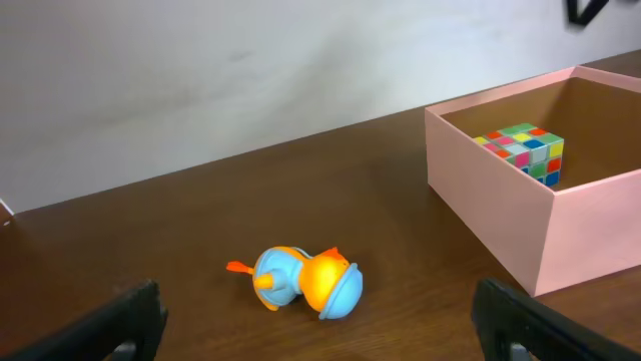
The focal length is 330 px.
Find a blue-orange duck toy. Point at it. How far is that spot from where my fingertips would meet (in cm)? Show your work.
Where the fingertips would meet: pixel (319, 296), depth ≈ 9.5 cm
Blue-orange duck toy: pixel (290, 274), depth ≈ 27.7 cm
Forward = object depth − fingertip depth = 27.7 − 9.5 = 18.2 cm
Right of the fingertips ≈ -2.6 cm
Down from the fingertips ≈ 4.5 cm
Distance = √(forward² + right² + down²) = √(18.2² + (-2.6)² + 4.5²) = 18.9 cm
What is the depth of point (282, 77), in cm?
57.5
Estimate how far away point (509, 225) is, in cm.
25.9
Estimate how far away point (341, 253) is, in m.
0.344
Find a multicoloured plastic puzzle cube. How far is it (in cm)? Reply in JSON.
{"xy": [524, 144], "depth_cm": 34.0}
